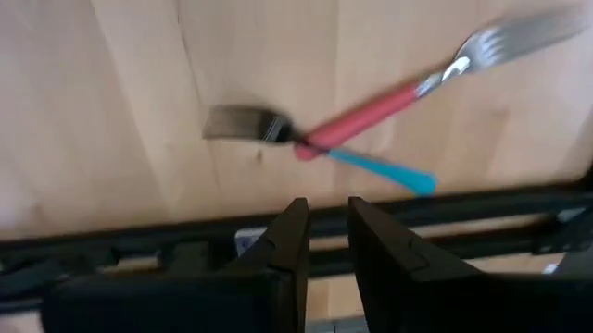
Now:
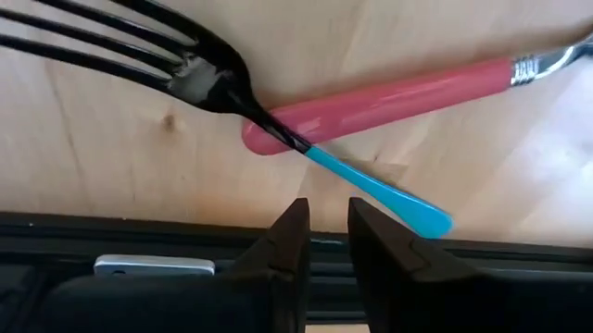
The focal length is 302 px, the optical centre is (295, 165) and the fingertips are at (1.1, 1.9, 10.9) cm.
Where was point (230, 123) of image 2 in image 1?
[288, 147]
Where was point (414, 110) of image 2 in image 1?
[376, 120]
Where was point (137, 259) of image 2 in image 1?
[256, 229]
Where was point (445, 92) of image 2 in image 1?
[388, 107]
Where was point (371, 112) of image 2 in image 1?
[355, 125]
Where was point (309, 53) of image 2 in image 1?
[318, 103]
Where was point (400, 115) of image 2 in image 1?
[370, 124]
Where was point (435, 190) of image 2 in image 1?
[415, 159]
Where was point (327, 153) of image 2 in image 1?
[341, 152]
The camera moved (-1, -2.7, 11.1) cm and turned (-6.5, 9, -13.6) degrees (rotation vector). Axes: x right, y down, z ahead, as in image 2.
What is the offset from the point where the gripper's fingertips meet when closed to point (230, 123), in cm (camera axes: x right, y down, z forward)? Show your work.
Same point in image 1: (288, 147)
Lens distortion: small, but the shift is too small to rely on once the turn is undone
Depth by eye ≈ 11.8 cm
Right of the camera = (x − centre x) × depth / focal length = (230 − 295) × 11.8 / 302 = -2.5 cm
Down from the camera = (y − centre y) × depth / focal length = (123 − 165) × 11.8 / 302 = -1.6 cm
Offset = (right, down, depth) − fingertips = (-2.5, -1.6, 11.8) − (1.1, 1.9, 10.9) = (-3.6, -3.5, 0.9) cm
Is that point where the fingertips would close? no
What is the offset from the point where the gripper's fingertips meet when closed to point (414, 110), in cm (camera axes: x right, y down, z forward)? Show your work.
Same point in image 1: (376, 120)
Lens distortion: small
With the camera's turn undone = (376, 120) rotated by (6.5, -9, 13.6) degrees = (340, 101)
Parallax in x = 340 − 414 = -74 px
Pixels from centre = 340 − 295 = 45 px
Depth = (focal length × move right − pixels from centre × move ahead) / parallax = (302 × (-1) − 45 × 11.1) / (-74) = (-302 − 499.5) / (-74) = -801.5 / (-74) = 10.8 cm
Right of the camera = (x − centre x) × depth / focal length = (414 − 295) × 10.8 / 302 = 4.3 cm
Down from the camera = (y − centre y) × depth / focal length = (110 − 165) × 10.8 / 302 = -2.0 cm
Offset = (right, down, depth) − fingertips = (4.3, -2.0, 10.8) − (1.1, 1.9, 10.9) = (3.2, -3.9, -0.1) cm
Is that point where the fingertips would close? no
